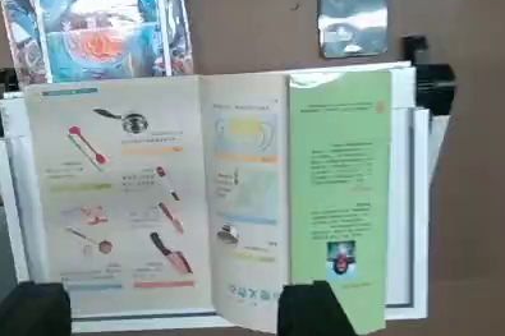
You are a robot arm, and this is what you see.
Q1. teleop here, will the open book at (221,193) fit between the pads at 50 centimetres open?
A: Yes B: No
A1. A

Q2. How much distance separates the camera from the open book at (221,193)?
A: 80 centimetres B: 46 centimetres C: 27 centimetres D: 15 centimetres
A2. B

